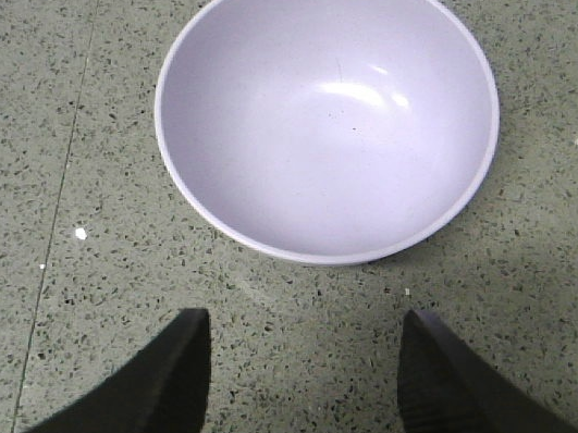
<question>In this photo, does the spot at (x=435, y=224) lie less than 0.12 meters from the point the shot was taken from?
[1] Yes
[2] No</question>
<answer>[2]</answer>
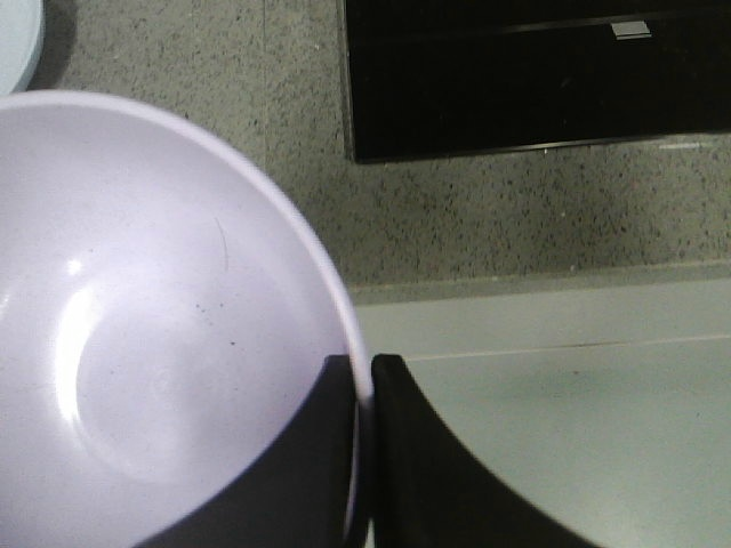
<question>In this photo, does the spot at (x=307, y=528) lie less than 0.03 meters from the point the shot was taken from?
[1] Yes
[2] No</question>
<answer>[2]</answer>
